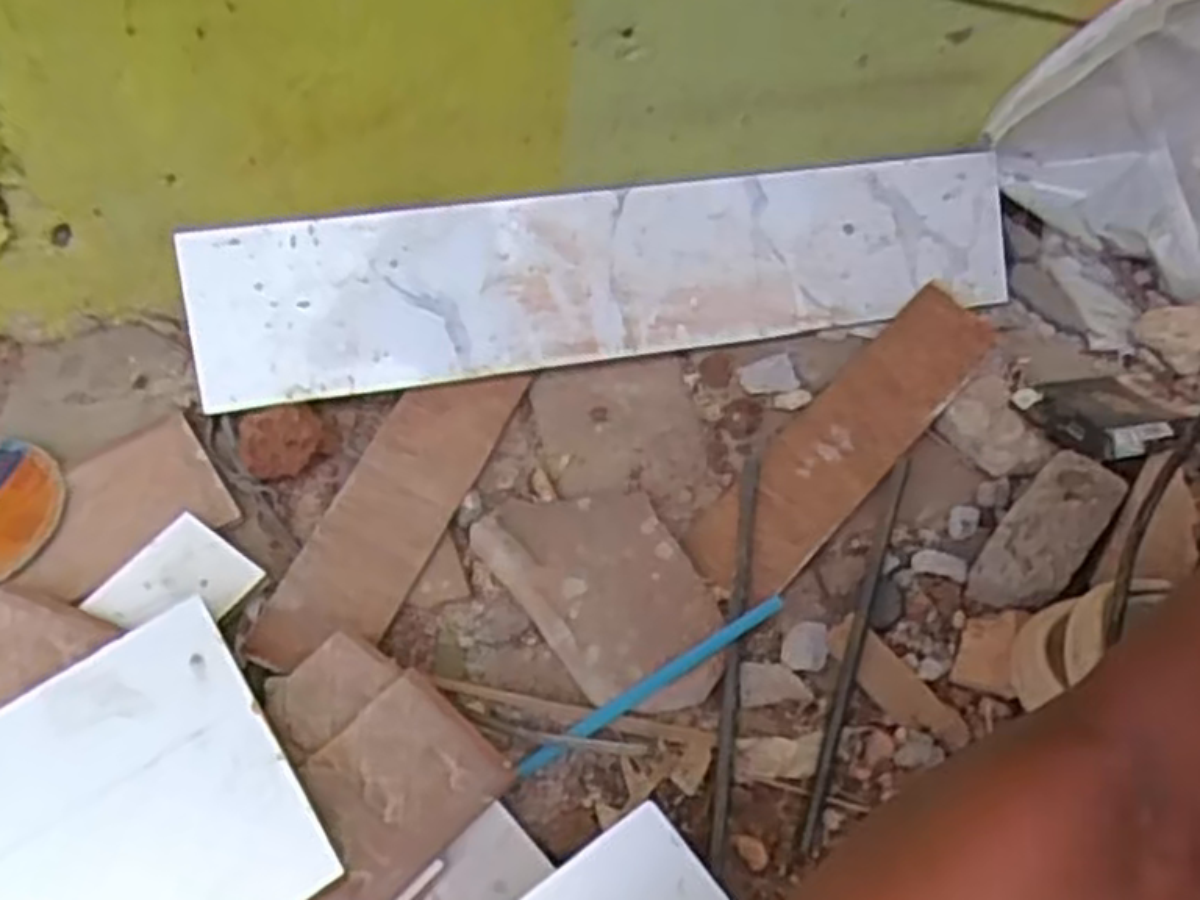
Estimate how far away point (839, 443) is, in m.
0.623
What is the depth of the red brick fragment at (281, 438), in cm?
59.3
